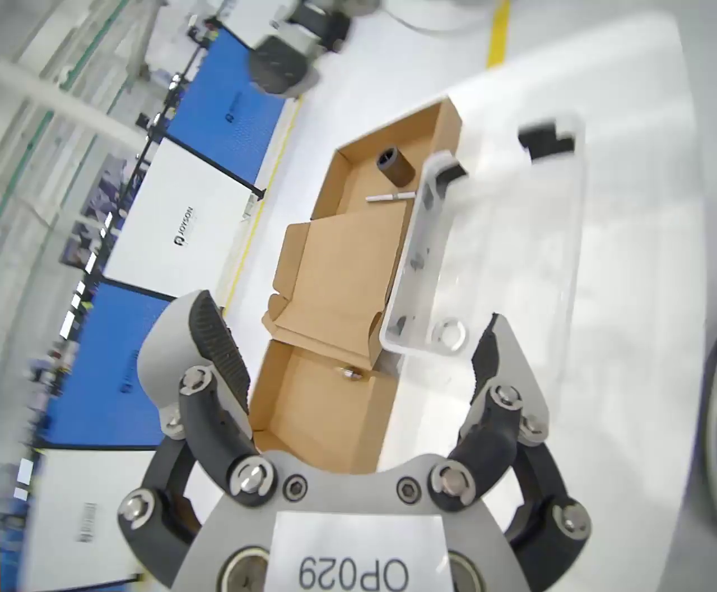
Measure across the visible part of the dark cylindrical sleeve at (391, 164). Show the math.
Physical size ≈ 8.2 cm
Edge pixels: (382, 152), (408, 184)
Size in pixels = √((408 - 382)² + (184 - 152)²) = 41 px
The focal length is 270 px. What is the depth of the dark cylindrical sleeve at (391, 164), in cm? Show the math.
Depth = focal length · physical size / size in pixels = 270 · 8.2 / 41 = 54.0 cm
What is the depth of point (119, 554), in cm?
228.1
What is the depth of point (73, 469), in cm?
209.0
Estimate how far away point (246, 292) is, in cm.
257.7
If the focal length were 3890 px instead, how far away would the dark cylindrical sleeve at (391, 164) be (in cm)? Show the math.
Depth = focal length · physical size / size in pixels = 3890 · 8.2 / 41 = 778.0 cm
